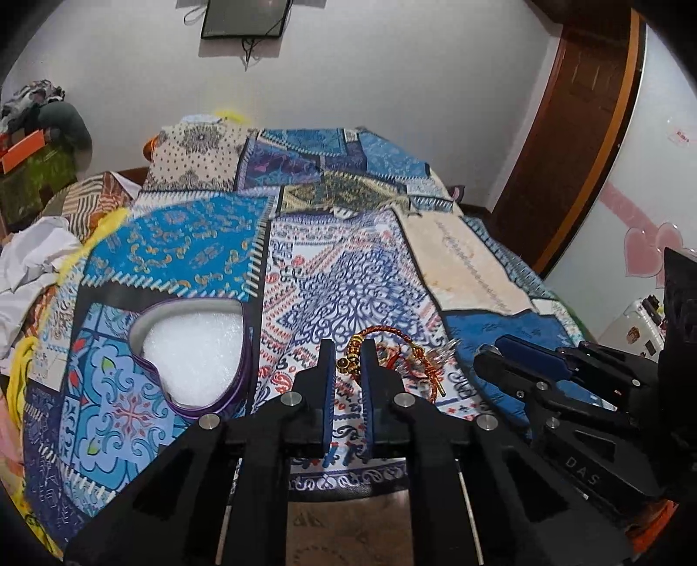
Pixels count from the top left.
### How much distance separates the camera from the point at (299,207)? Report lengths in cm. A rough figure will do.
That's 41 cm.

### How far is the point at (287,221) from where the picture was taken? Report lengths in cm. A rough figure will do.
I'd say 33 cm.

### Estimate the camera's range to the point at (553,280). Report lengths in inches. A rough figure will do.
41 in or so.

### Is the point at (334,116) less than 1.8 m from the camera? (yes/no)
yes

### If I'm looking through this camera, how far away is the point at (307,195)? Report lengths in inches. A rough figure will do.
Depth: 17 in.

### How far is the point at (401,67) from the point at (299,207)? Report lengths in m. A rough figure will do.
Looks like 1.35 m.

